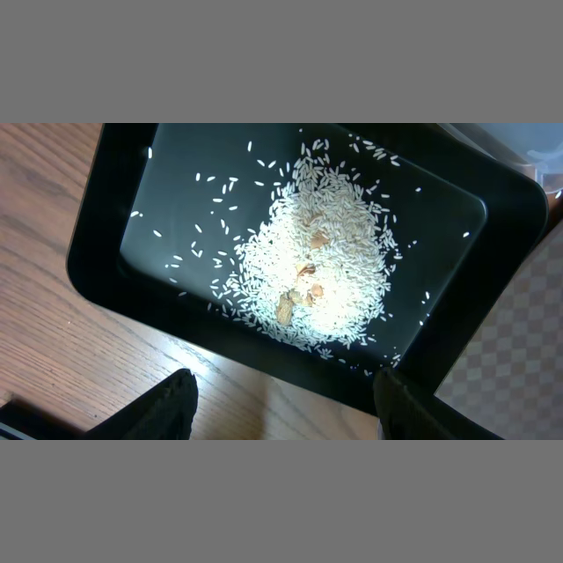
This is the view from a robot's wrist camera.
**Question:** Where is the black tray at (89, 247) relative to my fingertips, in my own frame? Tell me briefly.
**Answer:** 134 millimetres left, 7 millimetres up and 116 millimetres forward.

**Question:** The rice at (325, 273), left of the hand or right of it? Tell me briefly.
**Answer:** Confirmed: right.

